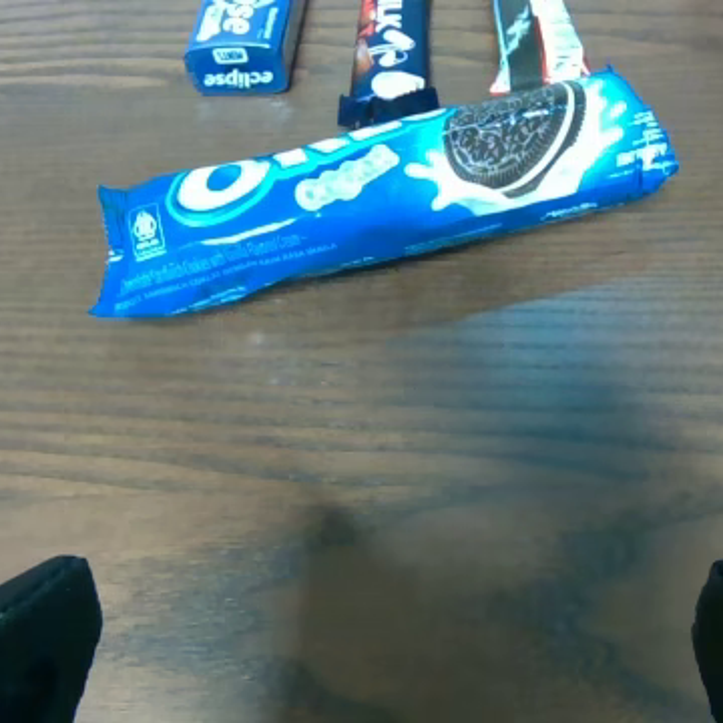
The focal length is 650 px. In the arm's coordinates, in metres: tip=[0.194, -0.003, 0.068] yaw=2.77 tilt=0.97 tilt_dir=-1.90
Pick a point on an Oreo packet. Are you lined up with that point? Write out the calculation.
Oreo packet: pixel (450, 177)
Where the gripper would land, going straight down: (405, 651)
Offset right in the picture ≈ 0.016 m
Offset up in the picture ≈ 0.124 m
Picture right, in the arm's axes = (cos(yaw), sin(yaw)) = (cos(2.77), sin(2.77)) = (-0.932, 0.363)
Picture up, in the arm's axes = (-sin(yaw), cos(yaw)) = (-0.363, -0.932)
Move = offset right × picture right + offset up × picture up = 0.016 × (-0.932, 0.363) + 0.124 × (-0.363, -0.932) = (-0.060, -0.110) m
Target = tip + move = (0.194, -0.003) + (-0.060, -0.110) = (0.134, -0.113) m
Distance to move = √((-0.060)² + (-0.110)²) = 0.125 m
Lined up (within 0.02 m)? 0.125 ≥ 0.02, so no
